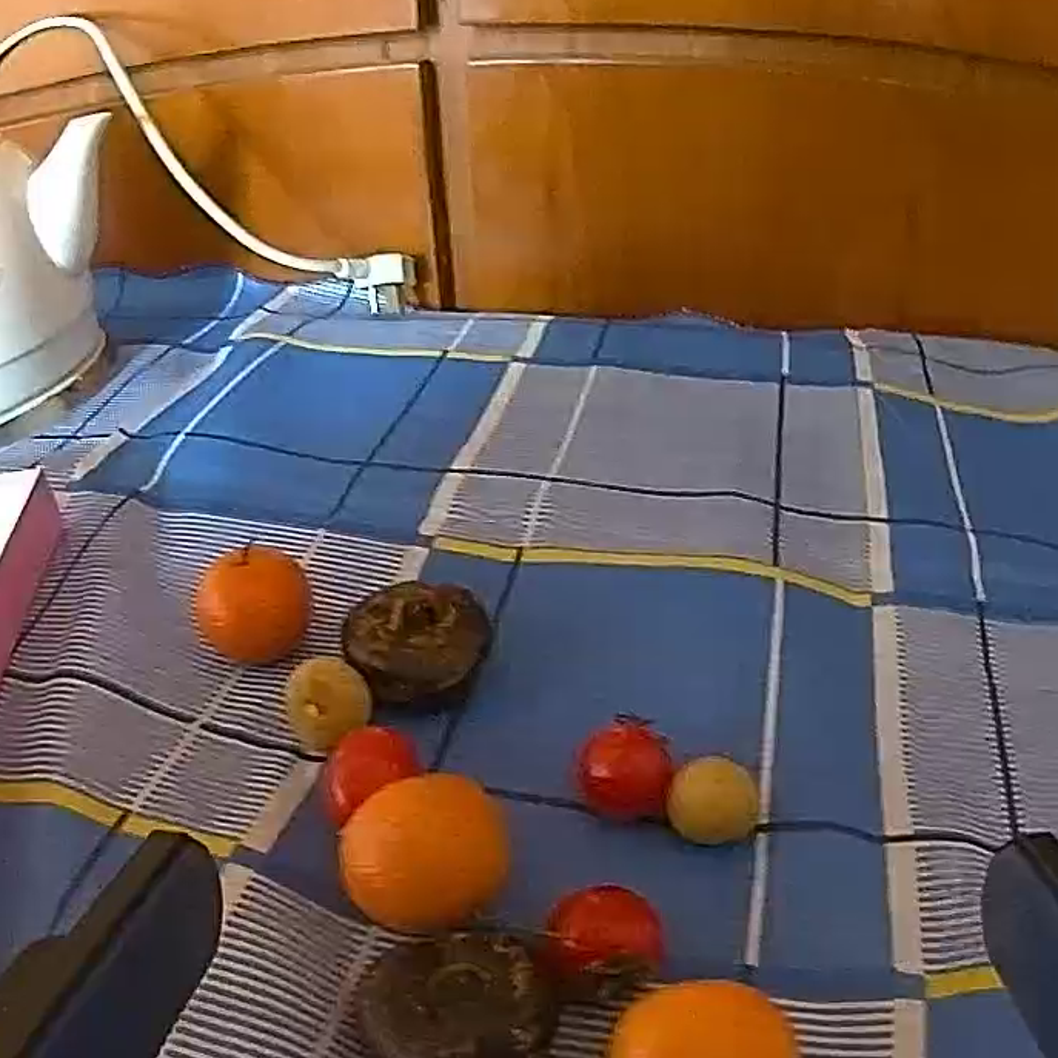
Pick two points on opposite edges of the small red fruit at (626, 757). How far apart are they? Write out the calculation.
Physical size ≈ 2.8 cm
Edges: (611, 818), (636, 718)
Size in the image = √((636 − 611)² + (818 − 718)²) = 103 px
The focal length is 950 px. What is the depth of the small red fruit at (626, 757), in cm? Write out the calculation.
Depth = focal length × physical size ÷ size in the image = 950 × 2.8 ÷ 103 = 25.8 cm
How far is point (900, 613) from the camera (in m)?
0.33
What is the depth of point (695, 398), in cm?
44.5
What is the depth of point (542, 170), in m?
0.51
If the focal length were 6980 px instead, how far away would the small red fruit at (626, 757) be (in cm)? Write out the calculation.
Depth = focal length × physical size ÷ size in the image = 6980 × 2.8 ÷ 103 = 189.7 cm
